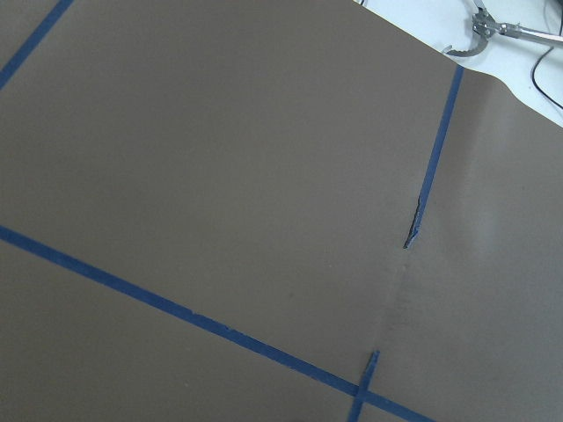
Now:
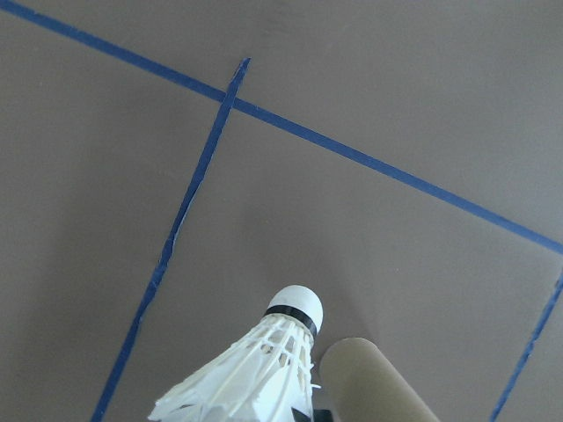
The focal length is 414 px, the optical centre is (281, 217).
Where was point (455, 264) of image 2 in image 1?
out of view
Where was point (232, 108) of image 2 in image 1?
[364, 402]
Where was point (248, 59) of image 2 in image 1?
[378, 352]
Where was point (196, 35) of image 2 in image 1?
[333, 331]
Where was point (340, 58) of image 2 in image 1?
[454, 348]
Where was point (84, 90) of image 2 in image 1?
[228, 390]
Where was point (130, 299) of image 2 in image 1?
out of view
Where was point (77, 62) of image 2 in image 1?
[225, 361]
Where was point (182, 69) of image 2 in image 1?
[321, 364]
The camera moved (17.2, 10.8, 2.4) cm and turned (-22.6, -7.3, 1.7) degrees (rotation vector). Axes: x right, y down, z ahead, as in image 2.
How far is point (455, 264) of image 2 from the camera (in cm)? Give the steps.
Match in image 1: out of view, so can't triangulate
Estimated depth ~ 42.7 cm
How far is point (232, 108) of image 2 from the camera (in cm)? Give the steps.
Match in image 1: (364, 402)
Lens distortion: small
With the camera's turn undone = (364, 402) rotated by (22.6, 7.3, -1.7) degrees = (414, 227)
Parallax in x = 414 - 232 = 182 px
Pixels from centre = 414 - 281 = 133 px
Depth = (focal length * move right - pixels from centre * move ahead) / parallax = (414 * 17.2 - 133 * 2.4) / 182 = (7120.8 - 319.2) / 182 = 6801.6 / 182 = 37.4 cm
